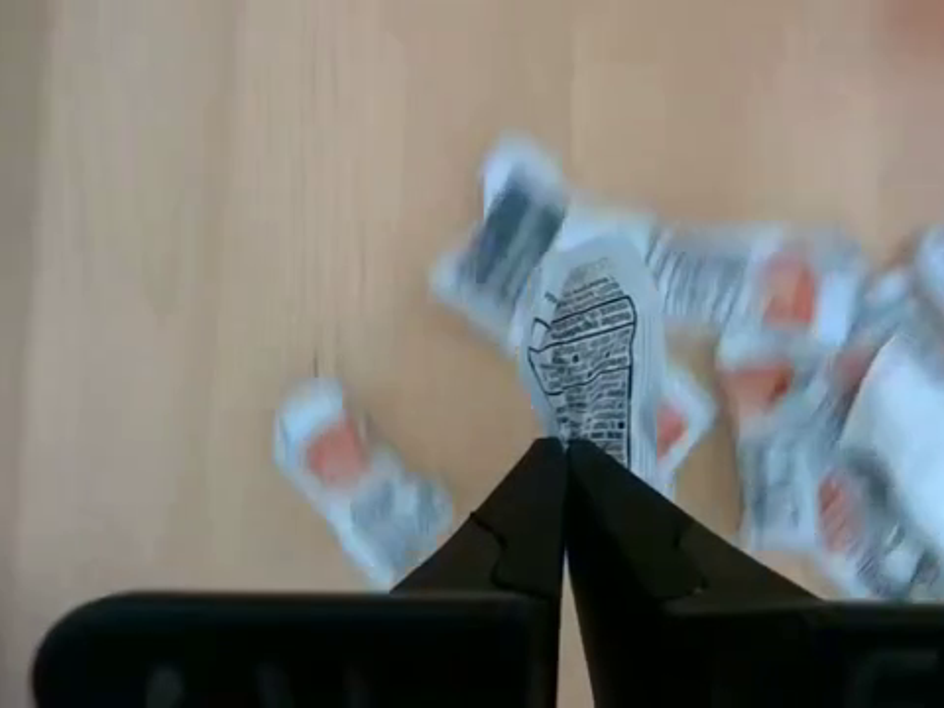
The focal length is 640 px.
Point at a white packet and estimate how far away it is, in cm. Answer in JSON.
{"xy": [384, 508], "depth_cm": 16.7}
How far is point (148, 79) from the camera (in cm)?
17.1
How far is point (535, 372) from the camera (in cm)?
17.4
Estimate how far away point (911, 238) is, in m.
0.188
